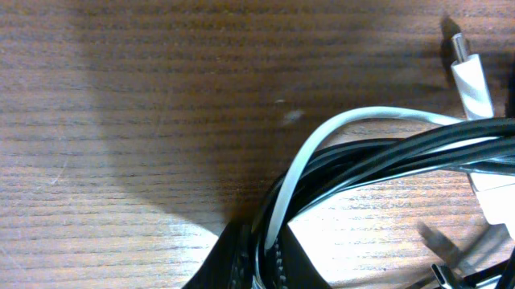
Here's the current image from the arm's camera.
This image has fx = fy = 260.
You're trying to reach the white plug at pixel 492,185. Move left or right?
right
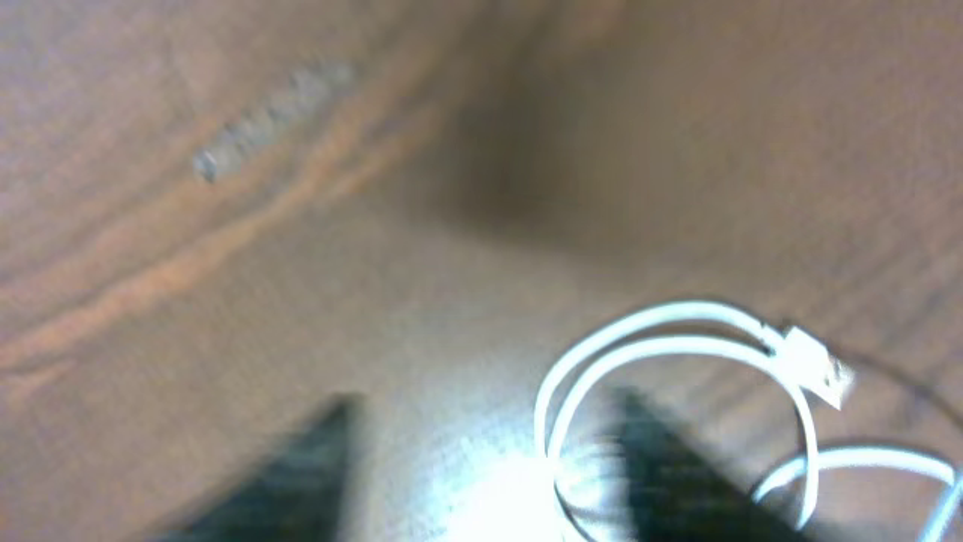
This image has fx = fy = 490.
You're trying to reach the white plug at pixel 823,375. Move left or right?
right
